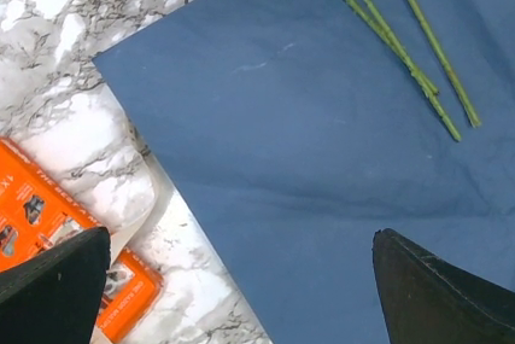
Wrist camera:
Query: is the orange box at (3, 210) left of the jaws
Result: Yes.
Query: Under 50 centimetres from my fingertips to the blue wrapping paper sheet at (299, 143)?
Result: Yes.
Query: From the tips of the fingers, how far forward along the approach axis is the orange box? Answer in a sentence.
Result: Ignoring sideways offset, the orange box is ahead of the fingertips along the approach axis by 13.1 centimetres.
